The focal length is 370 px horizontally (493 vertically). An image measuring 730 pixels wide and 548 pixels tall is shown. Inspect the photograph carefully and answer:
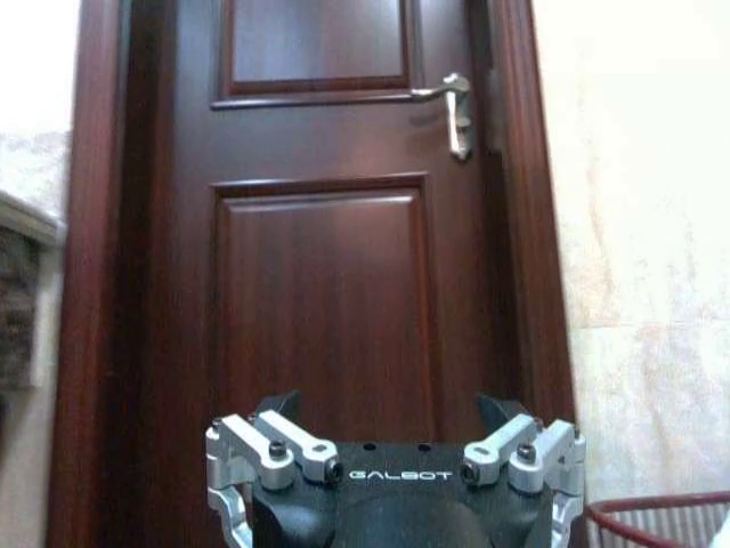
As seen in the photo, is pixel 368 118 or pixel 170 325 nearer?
pixel 170 325

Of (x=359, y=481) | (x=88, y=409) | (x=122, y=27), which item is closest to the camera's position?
(x=359, y=481)

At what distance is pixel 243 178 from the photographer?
788 millimetres

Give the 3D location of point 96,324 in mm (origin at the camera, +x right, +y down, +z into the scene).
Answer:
(-466, 57, 631)

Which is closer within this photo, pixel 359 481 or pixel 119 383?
pixel 359 481

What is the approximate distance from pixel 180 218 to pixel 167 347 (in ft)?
0.653

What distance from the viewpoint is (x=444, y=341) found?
2.458 ft

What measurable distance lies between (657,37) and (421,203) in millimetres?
526

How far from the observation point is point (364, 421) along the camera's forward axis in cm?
72.6

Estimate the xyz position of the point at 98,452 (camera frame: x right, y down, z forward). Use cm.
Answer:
(-45.2, 21.6, 61.7)

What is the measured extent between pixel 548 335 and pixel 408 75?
1.663ft

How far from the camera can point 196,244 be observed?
0.764m

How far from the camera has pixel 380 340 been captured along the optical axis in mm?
749

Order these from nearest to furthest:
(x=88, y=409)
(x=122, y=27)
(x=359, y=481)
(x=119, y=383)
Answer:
1. (x=359, y=481)
2. (x=88, y=409)
3. (x=119, y=383)
4. (x=122, y=27)

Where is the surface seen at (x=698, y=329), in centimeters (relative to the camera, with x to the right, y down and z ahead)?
(58.2, 6.6, 65.7)

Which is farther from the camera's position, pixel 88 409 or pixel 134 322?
pixel 134 322

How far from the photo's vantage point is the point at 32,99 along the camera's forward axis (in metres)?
0.688

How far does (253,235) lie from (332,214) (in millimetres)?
166

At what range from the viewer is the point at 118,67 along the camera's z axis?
70.0 cm

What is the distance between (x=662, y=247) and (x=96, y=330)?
3.301ft

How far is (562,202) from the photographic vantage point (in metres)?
0.687

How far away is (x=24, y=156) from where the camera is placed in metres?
0.658

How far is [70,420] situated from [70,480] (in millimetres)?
70
